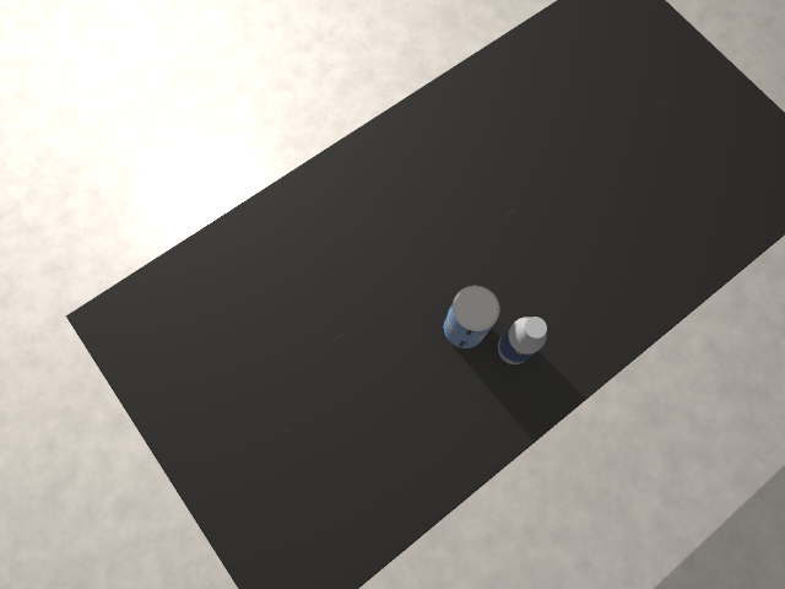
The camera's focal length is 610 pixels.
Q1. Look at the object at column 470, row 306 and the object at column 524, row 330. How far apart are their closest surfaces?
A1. 1.0 inches.

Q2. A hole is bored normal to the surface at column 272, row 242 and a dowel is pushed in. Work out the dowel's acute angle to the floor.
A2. 90°.

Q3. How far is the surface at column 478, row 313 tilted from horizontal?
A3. 0°.

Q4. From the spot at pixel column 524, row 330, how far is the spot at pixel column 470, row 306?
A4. 3.2 inches.

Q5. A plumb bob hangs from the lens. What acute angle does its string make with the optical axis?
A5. 17°.

